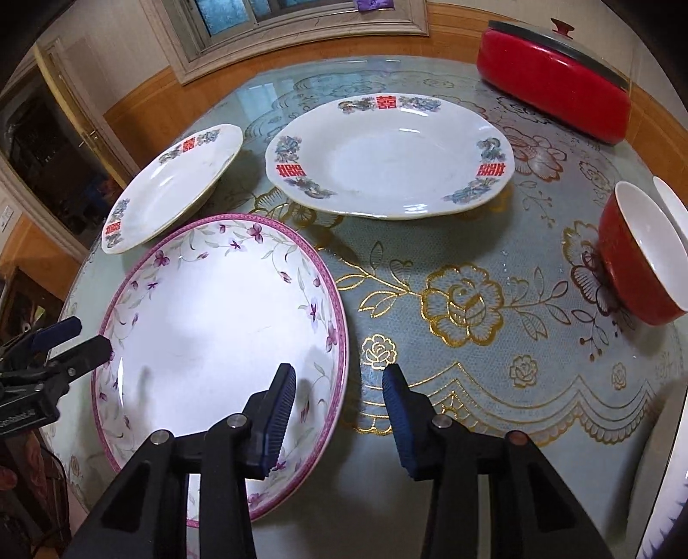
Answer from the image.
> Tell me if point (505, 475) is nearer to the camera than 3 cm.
No
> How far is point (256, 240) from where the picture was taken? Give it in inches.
6.9 in
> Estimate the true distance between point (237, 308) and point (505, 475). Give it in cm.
16.7 cm
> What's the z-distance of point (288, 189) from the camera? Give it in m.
0.154 m
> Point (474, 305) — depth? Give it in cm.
14.5 cm
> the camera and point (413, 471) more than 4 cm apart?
Yes
